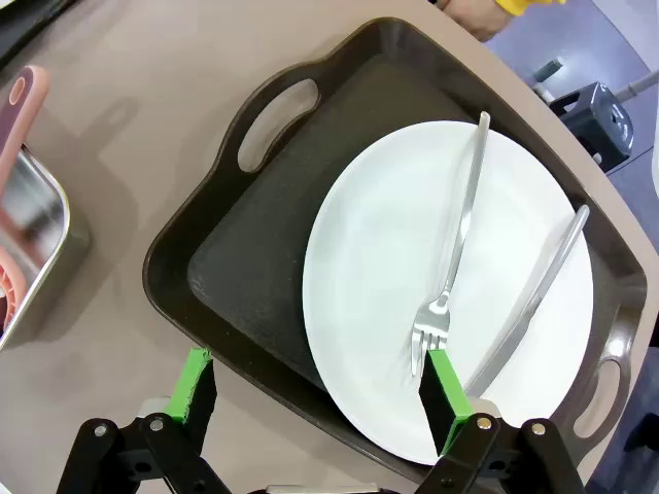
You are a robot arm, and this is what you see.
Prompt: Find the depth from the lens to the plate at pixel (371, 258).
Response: 9.5 in.

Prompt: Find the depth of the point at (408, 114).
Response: 10.9 in.

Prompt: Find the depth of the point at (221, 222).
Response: 9.4 in.

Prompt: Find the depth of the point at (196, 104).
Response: 9.7 in.

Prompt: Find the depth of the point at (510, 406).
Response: 9.8 in.

